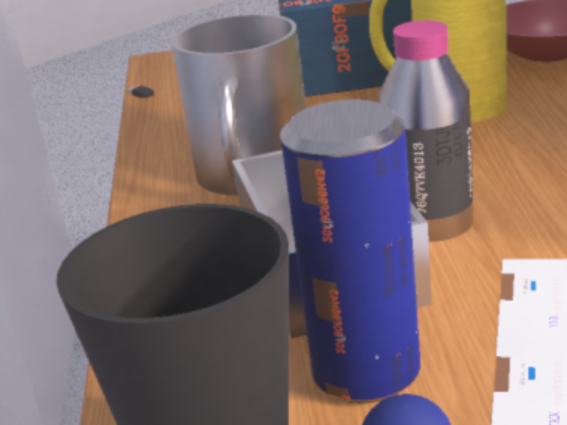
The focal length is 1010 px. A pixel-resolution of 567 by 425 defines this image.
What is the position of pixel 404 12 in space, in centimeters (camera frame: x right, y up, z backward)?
(9.6, 15.8, -80.4)

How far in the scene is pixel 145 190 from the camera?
70.7cm

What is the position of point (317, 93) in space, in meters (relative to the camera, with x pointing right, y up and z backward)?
(0.028, 0.097, -0.829)

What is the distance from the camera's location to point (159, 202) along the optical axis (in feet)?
2.255

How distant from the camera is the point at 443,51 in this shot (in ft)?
1.832

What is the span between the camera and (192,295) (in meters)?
0.441

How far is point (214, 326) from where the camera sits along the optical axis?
357mm

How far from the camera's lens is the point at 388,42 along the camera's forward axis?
814 mm

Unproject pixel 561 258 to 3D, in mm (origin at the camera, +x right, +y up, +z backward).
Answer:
(157, -26, -562)

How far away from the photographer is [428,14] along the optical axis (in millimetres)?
719

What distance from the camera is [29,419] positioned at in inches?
66.12

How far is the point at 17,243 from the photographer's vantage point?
171.5cm
